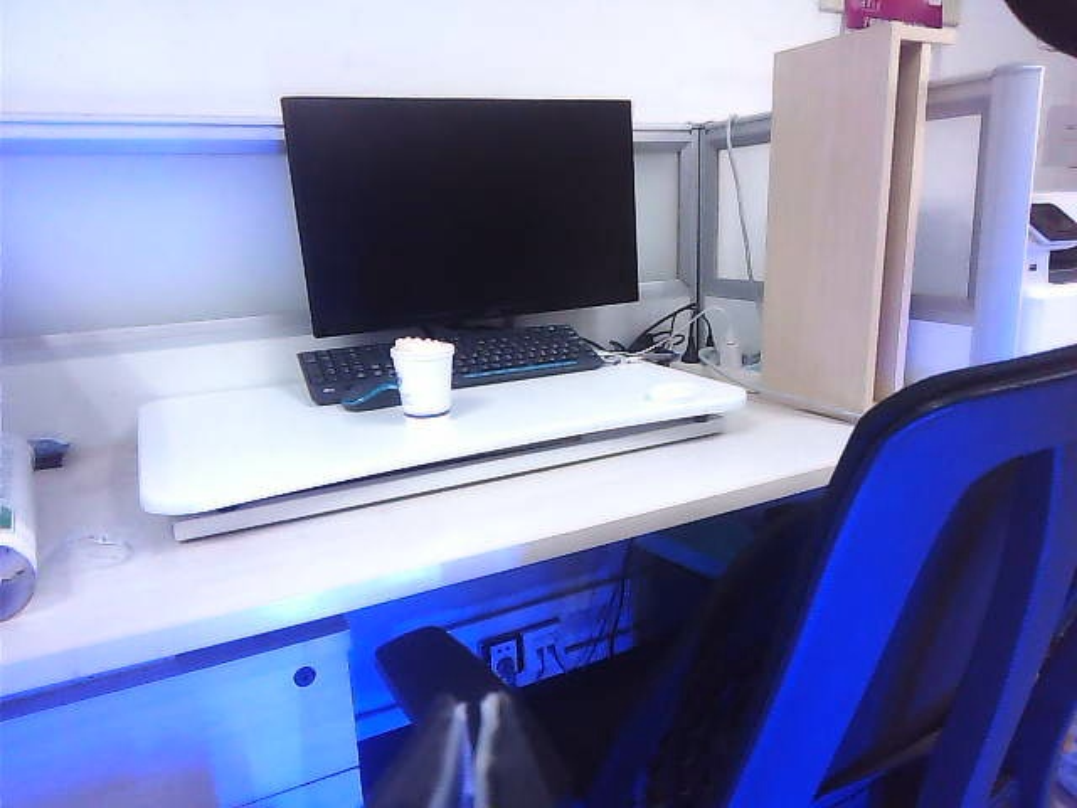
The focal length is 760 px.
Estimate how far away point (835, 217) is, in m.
1.103
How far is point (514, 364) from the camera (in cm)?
116.8
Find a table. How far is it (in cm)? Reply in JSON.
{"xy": [505, 541], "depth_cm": 74.7}
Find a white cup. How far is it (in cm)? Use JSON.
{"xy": [424, 376], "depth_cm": 93.9}
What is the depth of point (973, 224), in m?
1.066
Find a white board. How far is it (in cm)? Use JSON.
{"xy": [253, 448], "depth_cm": 88.0}
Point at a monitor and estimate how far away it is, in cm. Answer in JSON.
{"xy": [458, 209], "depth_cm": 120.1}
